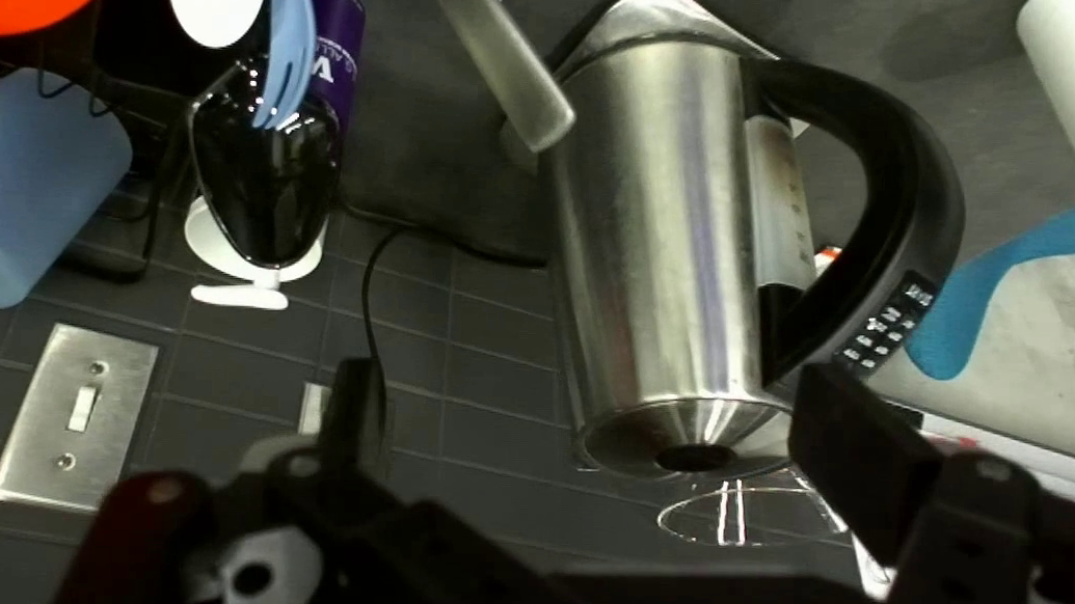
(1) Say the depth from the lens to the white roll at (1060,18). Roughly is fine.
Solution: 40 cm or so.
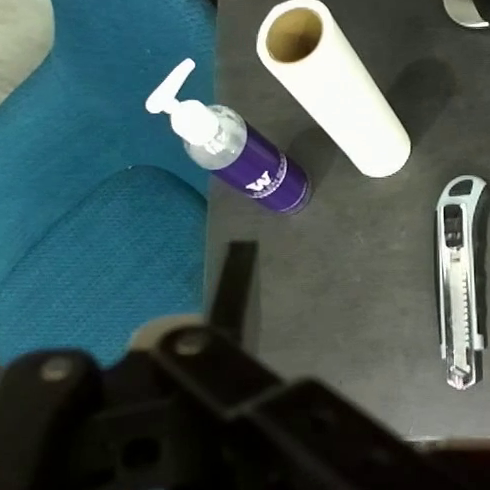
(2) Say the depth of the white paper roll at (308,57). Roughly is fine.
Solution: 46 cm or so.
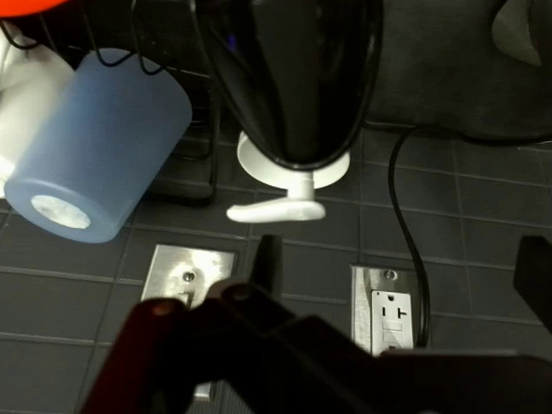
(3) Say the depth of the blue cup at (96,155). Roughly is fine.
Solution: 27 cm or so.
